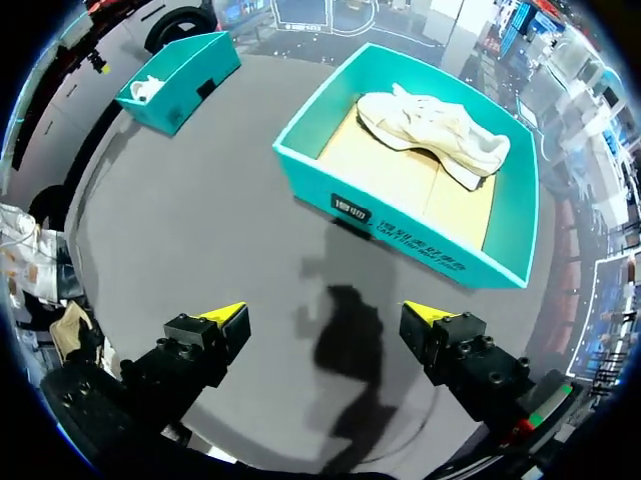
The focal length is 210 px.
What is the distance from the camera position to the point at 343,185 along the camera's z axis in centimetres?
21.8

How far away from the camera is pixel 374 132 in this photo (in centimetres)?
35.0

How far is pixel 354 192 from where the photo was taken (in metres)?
0.219

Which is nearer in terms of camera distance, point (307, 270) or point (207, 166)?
point (307, 270)

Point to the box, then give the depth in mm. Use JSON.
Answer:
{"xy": [401, 214], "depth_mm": 206}

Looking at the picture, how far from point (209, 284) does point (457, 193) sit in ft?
1.582

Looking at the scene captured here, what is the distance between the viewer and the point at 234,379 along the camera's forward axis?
289mm

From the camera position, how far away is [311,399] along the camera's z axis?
0.279 metres

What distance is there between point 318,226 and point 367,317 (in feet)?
0.545

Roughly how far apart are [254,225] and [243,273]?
0.276 ft

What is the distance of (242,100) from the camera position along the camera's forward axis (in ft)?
1.395

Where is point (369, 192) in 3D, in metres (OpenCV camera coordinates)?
(0.043, -0.037, 0.205)

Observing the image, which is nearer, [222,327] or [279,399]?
[222,327]

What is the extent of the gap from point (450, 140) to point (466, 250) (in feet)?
0.616

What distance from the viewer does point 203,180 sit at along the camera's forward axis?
37.8 centimetres

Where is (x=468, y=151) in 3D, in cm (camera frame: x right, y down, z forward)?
(22.6, -12.4, 26.5)

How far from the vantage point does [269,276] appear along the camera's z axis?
1.086 feet

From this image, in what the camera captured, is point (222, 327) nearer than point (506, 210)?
Yes
